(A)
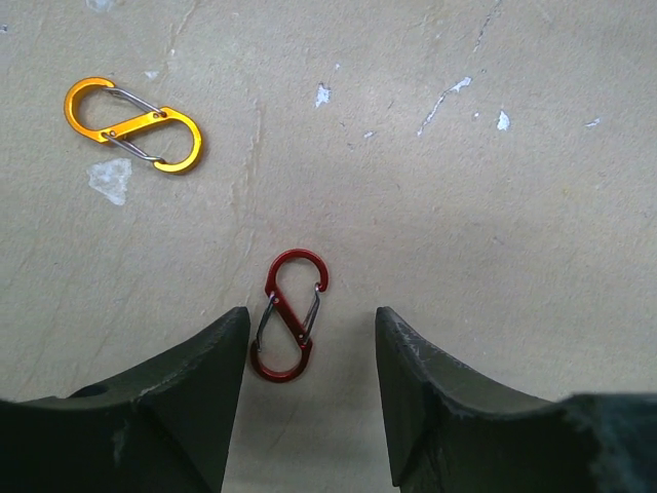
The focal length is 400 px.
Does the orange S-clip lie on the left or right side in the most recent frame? left
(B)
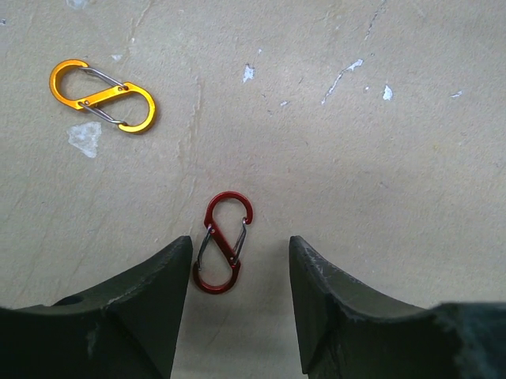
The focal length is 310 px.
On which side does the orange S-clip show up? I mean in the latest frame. left
